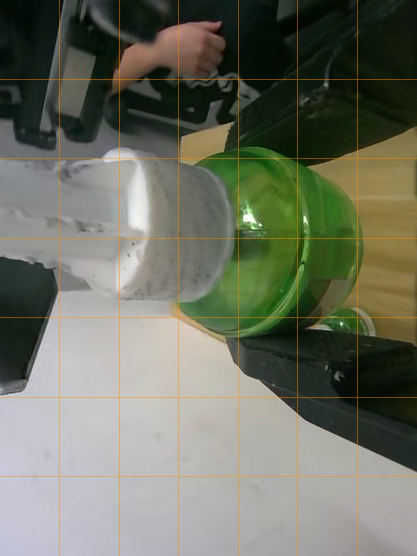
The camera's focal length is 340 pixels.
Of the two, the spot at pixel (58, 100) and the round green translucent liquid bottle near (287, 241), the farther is the spot at pixel (58, 100).
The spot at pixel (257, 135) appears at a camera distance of 3 inches.
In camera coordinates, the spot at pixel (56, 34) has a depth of 4 inches.
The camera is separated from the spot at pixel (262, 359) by 3 inches.
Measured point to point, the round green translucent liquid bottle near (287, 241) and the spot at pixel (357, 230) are 1 inch apart.
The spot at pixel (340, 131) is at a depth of 3 inches.
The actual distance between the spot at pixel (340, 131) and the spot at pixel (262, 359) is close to 2 inches.
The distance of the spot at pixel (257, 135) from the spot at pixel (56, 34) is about 3 inches.
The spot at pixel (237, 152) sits 3 inches from the camera.
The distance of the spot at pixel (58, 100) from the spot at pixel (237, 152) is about 3 inches.
